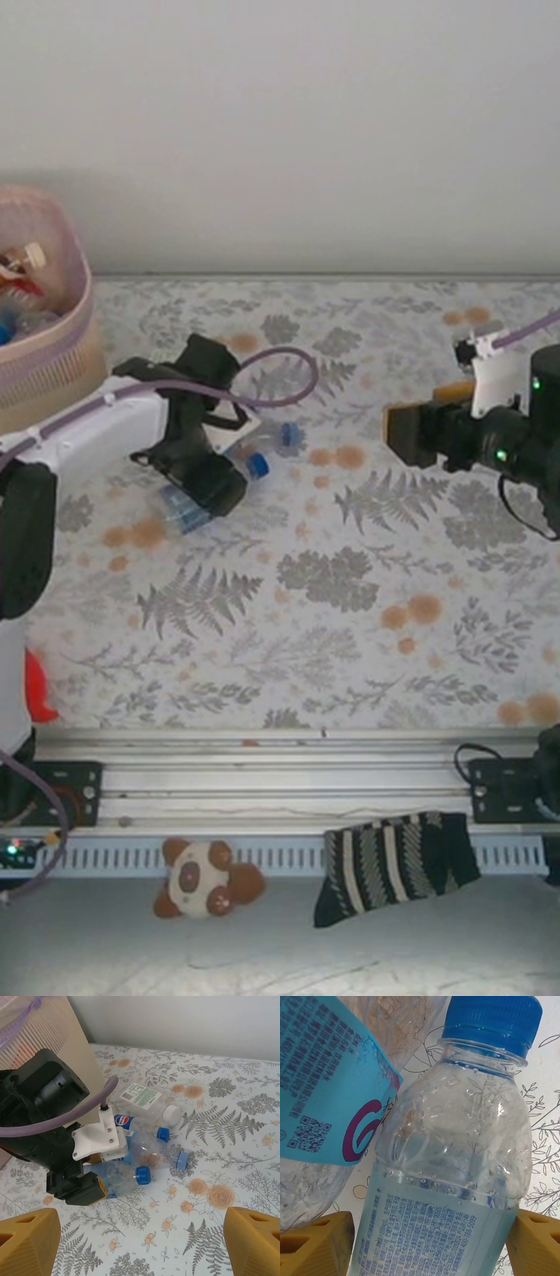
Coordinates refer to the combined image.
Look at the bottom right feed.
How far sideways must you move the gripper to be aligned with the bright blue label at [298, 1083]?
1. left by 3 cm 2. right by 3 cm
1. left by 3 cm
Up-down offset from the TCP line to the bright blue label at [298, 1083], per the wrist camera?
1. down by 6 cm 2. up by 6 cm
2. up by 6 cm
